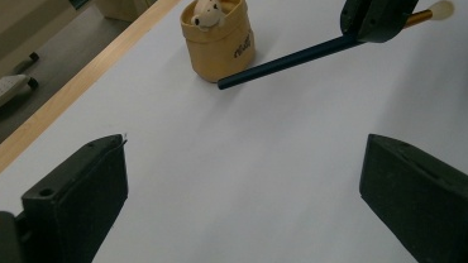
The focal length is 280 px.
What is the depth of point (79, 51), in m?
1.788
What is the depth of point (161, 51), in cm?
41.4
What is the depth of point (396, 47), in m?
0.289
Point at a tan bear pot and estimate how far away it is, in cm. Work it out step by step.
Position in the image: (219, 46)
Edge pixels: (185, 43), (249, 25)
Size in pixels = √((249 − 185)² + (43 − 25)²) = 66 px
True size ≈ 7.4 cm
Distance = focal length × true size ÷ size in pixels = 280 × 7.4 ÷ 66 = 31.4 cm
